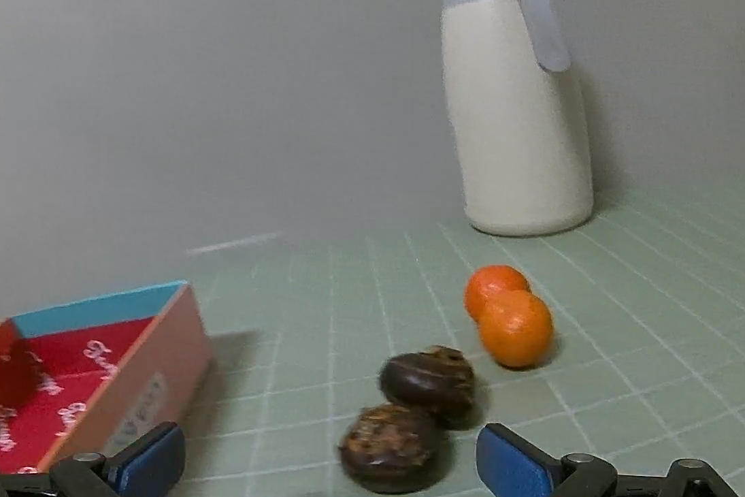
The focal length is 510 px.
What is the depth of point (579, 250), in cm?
38.8
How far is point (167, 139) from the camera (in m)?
0.550
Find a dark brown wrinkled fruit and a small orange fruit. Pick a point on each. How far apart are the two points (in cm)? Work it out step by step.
Dark brown wrinkled fruit: at (390, 449), depth ≈ 19.5 cm
Small orange fruit: at (500, 277), depth ≈ 28.8 cm
Difference in the image plane ≈ 10.5 cm
Depth difference = 28.8 − 19.5 = 9.3 cm
Total distance = √(difference in the image plane² + depth difference²) = √(10.5² + 9.3²) = 14.0 cm
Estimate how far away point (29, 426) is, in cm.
30.6
